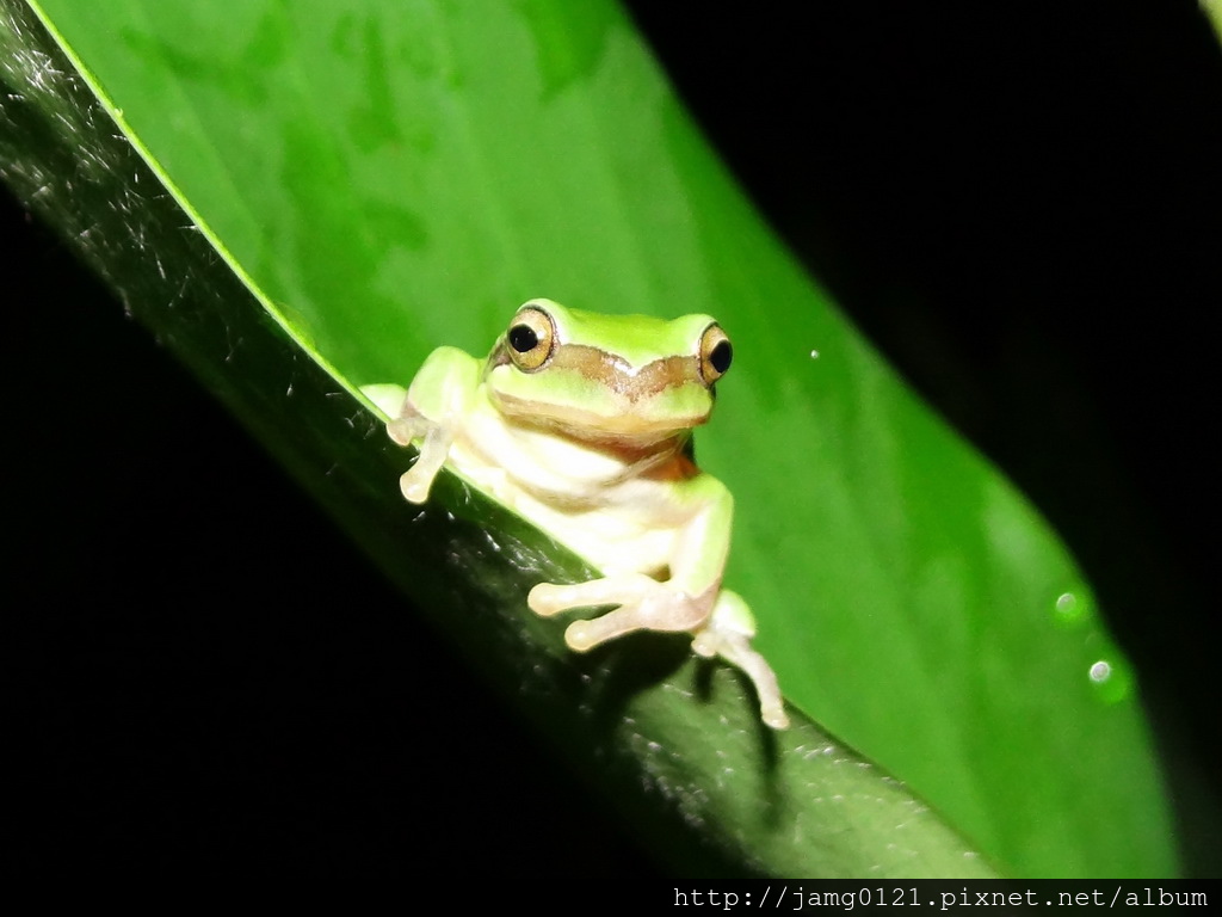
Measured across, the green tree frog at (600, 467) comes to 12 mm.
